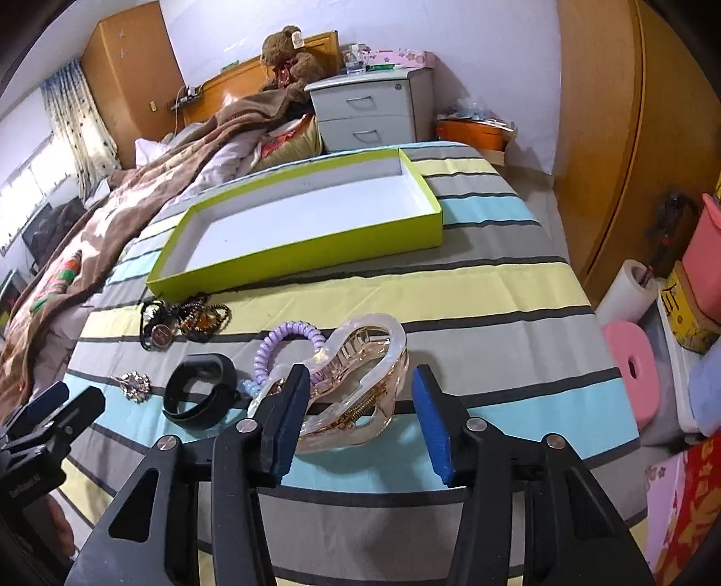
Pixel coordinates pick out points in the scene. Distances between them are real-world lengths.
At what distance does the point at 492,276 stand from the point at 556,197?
125.5 cm

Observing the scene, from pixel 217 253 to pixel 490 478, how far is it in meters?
0.298

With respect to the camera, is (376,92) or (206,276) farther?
(376,92)

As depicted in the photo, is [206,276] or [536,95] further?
[536,95]

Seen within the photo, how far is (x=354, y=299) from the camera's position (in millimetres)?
196

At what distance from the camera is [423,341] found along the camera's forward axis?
0.166 meters

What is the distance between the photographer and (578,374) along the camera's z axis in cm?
12.7

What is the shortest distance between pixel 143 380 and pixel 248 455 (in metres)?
0.193

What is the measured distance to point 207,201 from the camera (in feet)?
0.997

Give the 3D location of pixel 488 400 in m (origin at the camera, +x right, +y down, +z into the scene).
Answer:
(0.071, 0.054, 0.134)

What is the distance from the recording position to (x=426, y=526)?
0.099 metres

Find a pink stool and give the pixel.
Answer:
(633, 374)

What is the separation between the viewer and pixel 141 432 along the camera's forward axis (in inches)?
5.90

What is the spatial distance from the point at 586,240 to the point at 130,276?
40.65 inches

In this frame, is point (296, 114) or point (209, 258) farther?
point (296, 114)

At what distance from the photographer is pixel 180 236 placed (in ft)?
0.906

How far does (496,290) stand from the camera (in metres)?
0.178

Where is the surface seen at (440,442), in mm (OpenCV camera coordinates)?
(25, 43, 75)
